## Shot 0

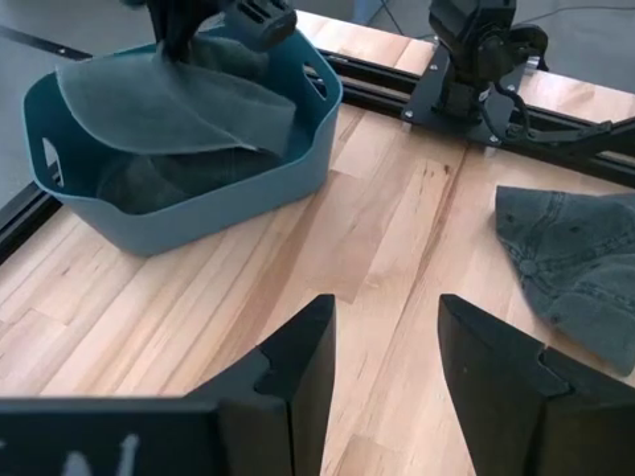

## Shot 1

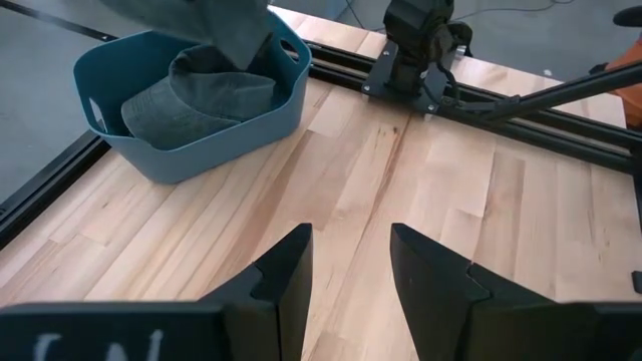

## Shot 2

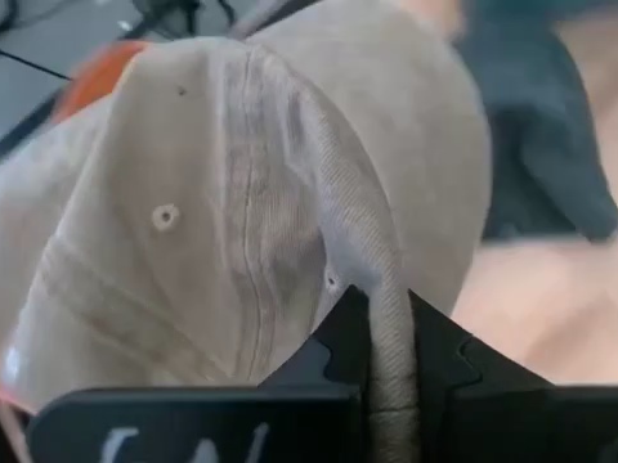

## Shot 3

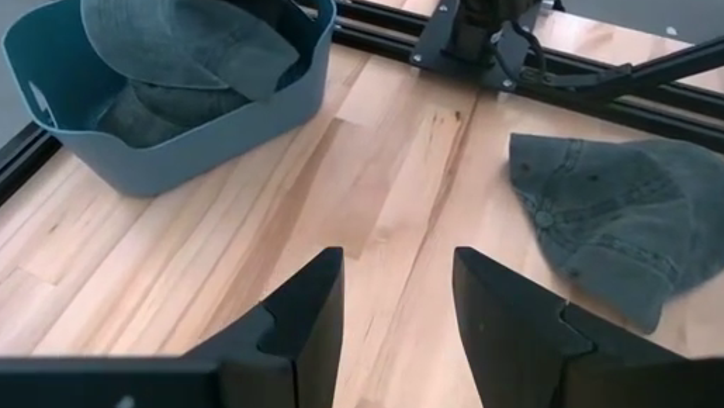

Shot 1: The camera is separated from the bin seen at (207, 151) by 0.41 m.
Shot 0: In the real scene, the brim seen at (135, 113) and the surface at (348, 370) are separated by 0.29 m, point to point.
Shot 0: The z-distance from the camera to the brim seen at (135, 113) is 0.38 m.
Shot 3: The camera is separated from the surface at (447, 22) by 0.56 m.
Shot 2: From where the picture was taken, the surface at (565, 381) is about 0.32 m away.
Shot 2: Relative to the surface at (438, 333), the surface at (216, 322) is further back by 0.08 m.
